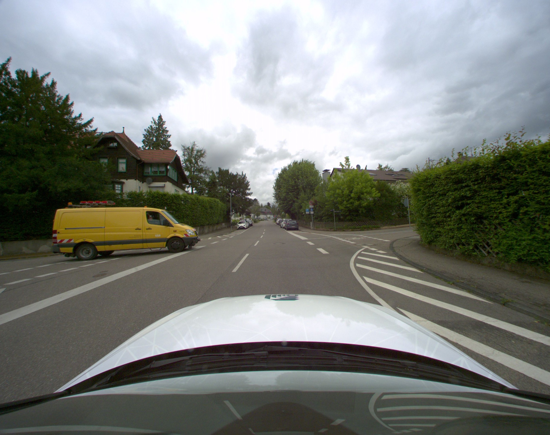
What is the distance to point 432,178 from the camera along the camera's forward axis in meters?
7.13

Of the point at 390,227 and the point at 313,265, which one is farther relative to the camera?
the point at 390,227

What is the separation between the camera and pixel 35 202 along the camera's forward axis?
13.9 metres

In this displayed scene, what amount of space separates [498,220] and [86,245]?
14.7 metres

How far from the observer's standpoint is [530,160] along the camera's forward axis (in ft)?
13.8

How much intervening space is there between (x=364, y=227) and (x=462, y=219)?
18.0 m

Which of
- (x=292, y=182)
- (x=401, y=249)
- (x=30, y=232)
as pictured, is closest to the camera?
(x=401, y=249)

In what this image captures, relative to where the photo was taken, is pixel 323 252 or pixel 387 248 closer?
pixel 323 252

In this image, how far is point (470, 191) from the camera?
18.6 ft

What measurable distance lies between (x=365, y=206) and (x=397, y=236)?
37.1ft

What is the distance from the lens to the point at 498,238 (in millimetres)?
5099

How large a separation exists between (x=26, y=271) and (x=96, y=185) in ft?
36.6

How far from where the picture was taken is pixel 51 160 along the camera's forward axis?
14.6 metres

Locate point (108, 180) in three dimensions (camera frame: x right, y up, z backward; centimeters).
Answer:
(-1449, 304, -1755)

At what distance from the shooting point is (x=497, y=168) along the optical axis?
4879mm

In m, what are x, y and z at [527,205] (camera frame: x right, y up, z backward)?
(6.18, 0.26, -5.12)

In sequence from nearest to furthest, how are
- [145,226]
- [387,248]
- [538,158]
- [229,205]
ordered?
[538,158], [387,248], [145,226], [229,205]

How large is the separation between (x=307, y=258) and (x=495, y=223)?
17.1 ft

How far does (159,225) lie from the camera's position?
10106 mm

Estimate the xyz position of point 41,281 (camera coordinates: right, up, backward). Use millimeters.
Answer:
(-6696, -1824, -5810)

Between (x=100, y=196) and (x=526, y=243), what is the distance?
24.3 metres

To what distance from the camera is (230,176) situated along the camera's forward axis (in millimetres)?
40054

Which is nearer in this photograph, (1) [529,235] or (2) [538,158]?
(2) [538,158]
